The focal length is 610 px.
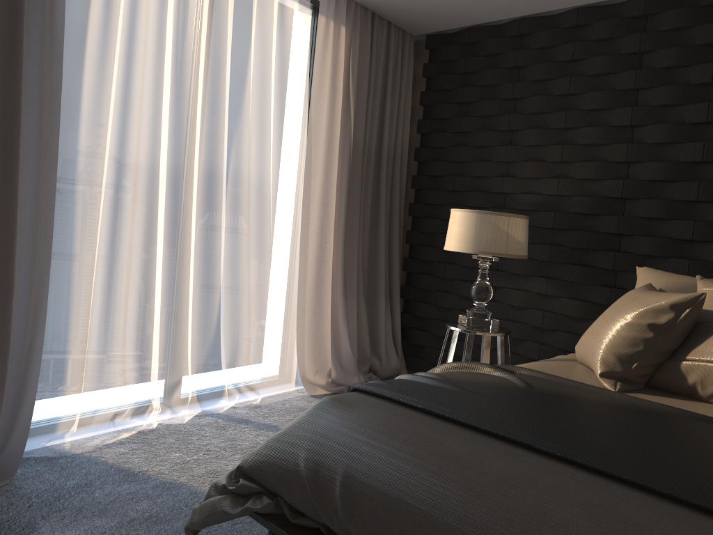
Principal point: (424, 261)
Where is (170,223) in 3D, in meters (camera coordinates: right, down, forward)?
(-1.25, -0.18, 3.02)

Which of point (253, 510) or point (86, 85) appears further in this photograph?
point (86, 85)

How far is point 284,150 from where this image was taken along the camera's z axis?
3564 mm

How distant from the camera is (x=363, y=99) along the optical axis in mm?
4000

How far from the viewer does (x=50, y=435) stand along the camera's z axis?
2.64m

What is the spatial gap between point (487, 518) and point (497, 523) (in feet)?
0.08

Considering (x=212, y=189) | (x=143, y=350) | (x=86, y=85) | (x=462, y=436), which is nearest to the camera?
(x=462, y=436)

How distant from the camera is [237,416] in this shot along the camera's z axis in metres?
3.31

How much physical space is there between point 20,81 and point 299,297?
1.90 metres

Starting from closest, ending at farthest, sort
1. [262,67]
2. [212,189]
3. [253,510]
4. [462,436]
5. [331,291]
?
[462,436] → [253,510] → [212,189] → [262,67] → [331,291]

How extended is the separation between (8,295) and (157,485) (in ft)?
2.98

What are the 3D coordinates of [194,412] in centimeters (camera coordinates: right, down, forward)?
(-120, 79, 321)

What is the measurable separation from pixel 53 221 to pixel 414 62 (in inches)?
112

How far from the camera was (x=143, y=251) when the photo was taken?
9.45 ft

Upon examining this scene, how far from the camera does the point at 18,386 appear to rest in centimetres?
237

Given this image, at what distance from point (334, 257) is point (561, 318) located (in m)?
1.47

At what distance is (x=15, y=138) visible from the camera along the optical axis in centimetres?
225

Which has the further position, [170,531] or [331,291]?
[331,291]

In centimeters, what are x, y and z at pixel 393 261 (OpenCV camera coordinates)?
(-22, 0, 439)

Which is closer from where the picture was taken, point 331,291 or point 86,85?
point 86,85

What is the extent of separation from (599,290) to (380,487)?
7.45ft

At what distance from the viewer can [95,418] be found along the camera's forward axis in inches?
111

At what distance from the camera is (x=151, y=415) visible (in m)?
2.97
